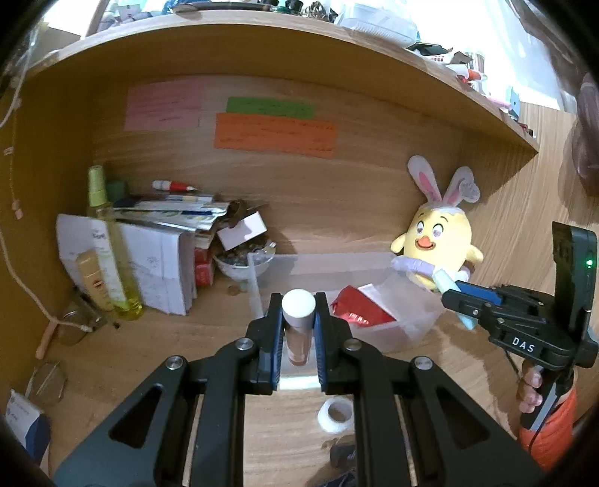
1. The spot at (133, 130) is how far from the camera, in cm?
28.9 centimeters.
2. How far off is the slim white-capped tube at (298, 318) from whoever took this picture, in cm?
9.7 centimeters.
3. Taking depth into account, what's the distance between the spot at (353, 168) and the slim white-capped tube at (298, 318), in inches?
14.6 inches.
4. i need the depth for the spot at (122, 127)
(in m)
0.279 meters.
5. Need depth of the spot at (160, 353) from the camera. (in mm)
229 millimeters.
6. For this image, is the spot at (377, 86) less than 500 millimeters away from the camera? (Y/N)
Y.
